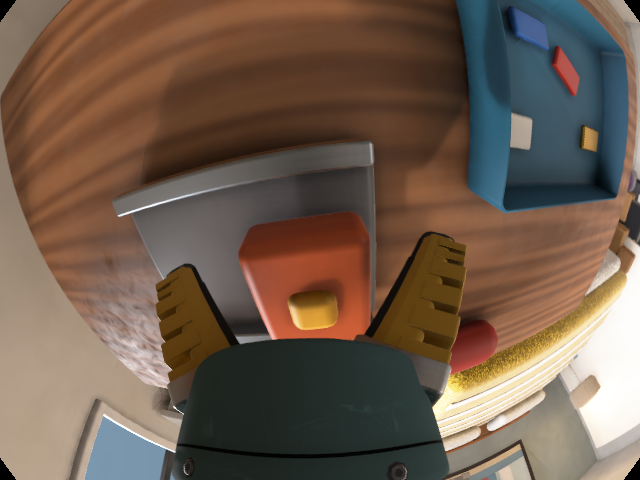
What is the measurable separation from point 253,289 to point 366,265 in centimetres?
6.2

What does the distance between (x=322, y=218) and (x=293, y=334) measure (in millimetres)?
77

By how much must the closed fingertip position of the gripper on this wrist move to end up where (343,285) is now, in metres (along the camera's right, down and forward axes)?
(0.019, 0.007, 0.005)

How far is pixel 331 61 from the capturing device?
127 millimetres

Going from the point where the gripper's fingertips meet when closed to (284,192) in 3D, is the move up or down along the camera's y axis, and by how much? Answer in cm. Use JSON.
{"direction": "up", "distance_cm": 4.8}

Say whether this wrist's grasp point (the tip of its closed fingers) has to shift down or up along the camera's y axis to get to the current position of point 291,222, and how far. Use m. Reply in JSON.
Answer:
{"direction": "up", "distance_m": 0.027}

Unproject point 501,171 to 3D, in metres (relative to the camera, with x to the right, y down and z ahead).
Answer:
(0.127, -0.048, 0.123)

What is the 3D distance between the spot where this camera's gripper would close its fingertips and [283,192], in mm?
60

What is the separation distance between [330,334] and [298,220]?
3.00 inches

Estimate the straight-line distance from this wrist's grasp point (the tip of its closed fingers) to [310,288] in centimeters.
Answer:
1.0

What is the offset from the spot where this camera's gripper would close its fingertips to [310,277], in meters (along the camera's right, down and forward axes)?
(0.002, 0.002, 0.001)

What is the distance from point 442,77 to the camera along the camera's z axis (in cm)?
13.0

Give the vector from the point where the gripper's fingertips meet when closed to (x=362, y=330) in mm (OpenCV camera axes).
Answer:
(35, 42, 27)

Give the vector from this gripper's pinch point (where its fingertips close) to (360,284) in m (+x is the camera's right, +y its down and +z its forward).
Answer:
(0.028, 0.007, 0.005)

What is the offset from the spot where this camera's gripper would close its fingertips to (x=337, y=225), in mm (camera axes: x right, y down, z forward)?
(15, -24, 1)

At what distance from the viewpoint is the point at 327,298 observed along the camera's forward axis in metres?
0.12

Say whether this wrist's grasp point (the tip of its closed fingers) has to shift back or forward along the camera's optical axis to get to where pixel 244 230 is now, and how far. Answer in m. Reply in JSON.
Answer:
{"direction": "forward", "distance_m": 0.045}

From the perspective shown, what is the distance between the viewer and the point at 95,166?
5.68 inches

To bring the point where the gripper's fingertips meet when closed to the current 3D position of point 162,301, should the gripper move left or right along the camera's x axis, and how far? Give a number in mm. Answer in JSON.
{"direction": "left", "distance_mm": 61}

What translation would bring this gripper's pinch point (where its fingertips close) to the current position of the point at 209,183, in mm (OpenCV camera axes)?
(-59, -51, 9)
